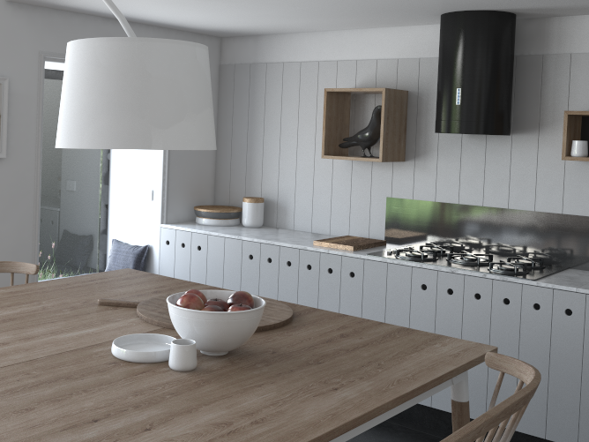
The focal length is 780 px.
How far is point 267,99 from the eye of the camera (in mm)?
5638

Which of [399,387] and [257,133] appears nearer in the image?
[399,387]

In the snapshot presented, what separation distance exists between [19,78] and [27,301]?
1.93 m

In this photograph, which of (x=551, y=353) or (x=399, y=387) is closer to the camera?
(x=399, y=387)

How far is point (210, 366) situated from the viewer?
2350mm

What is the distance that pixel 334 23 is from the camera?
4921 mm

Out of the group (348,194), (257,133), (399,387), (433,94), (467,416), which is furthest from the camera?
(257,133)

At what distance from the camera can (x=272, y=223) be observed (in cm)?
569

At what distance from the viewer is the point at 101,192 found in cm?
584

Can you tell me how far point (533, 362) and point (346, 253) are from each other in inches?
46.3

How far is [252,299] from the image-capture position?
2550 millimetres

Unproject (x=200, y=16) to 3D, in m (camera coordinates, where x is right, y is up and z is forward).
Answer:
(-0.59, 1.28, 4.76)

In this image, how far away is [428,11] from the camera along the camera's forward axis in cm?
433

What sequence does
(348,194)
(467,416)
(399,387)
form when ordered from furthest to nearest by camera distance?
(348,194)
(467,416)
(399,387)

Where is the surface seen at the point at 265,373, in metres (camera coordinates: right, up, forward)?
(-0.08, -0.44, 2.32)

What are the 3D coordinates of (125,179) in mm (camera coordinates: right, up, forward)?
(-1266, 308, 5769)

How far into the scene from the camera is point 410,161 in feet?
16.4

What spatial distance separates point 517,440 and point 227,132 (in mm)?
2974

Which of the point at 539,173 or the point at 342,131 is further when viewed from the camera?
the point at 342,131

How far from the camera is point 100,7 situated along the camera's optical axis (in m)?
4.50

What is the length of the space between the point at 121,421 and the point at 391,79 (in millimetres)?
3602

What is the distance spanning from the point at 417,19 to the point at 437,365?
2.75 meters

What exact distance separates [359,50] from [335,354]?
306 cm
